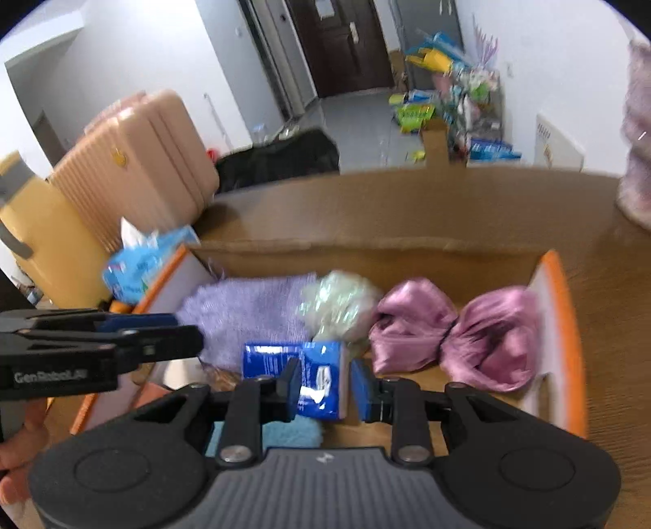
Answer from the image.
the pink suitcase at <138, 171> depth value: 33.8 centimetres
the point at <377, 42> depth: 304.8 centimetres
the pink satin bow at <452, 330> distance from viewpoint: 19.2 centimetres
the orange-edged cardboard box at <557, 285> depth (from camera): 14.9 centimetres
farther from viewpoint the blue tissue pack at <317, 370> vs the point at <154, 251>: The point at <154, 251>
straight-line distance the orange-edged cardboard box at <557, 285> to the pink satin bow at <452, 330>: 7.9 centimetres
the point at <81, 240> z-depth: 35.5 centimetres
